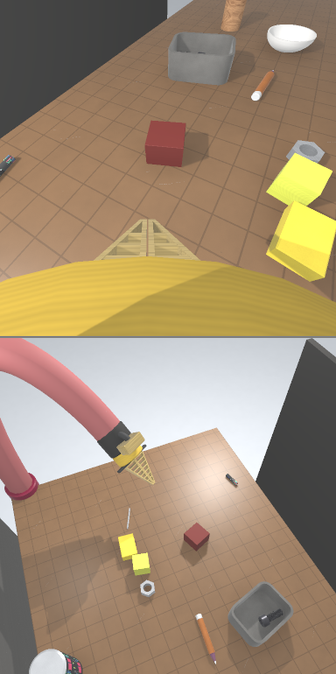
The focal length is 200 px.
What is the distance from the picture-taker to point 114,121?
1.065 feet

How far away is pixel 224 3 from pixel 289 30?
0.314 metres

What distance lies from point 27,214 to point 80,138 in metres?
0.127

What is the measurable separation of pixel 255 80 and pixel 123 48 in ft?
2.257

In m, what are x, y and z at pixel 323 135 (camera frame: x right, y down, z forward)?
(0.221, -0.045, 0.311)

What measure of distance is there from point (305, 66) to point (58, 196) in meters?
0.509

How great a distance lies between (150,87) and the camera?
38.5 centimetres

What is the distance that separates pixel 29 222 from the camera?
218mm

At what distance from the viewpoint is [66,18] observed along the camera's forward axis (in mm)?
590

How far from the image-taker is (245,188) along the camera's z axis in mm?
254

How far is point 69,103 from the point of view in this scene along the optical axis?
35.2cm

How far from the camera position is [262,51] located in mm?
472

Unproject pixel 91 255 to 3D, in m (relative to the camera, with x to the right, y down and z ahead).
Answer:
(-0.078, 0.088, 0.200)

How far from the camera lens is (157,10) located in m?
0.999

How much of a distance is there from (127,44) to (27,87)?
1.654 ft

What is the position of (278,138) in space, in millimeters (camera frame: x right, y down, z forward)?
(157, -42, 306)

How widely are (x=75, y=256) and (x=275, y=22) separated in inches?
28.49

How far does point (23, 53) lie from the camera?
517 millimetres
